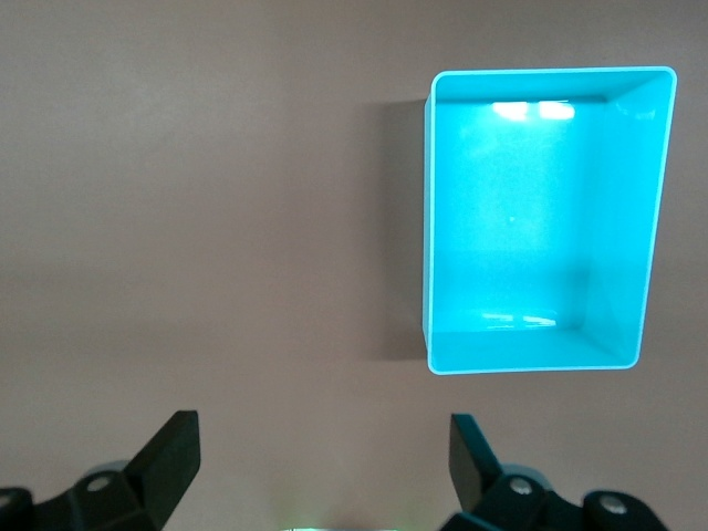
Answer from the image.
Prompt: The bin near [541, 221] is less than 70cm from camera, true? Write 1 for yes and 0 for no.
Response: 1

Prompt: How far does the bin near [541, 221] sit from the surface at [572, 297]?
Response: approx. 11.4cm

Prompt: Which of these is closer to the viewer: the surface at [455, 74] or the surface at [165, 91]?
Response: the surface at [455, 74]

Prompt: How far does the surface at [165, 91] sit from the surface at [322, 429]?
Response: approx. 49.1cm

Prompt: Please verify whether the lens is less than 39cm from the surface at [572, 297]. Write 1 for yes and 0 for no.
Response: 0

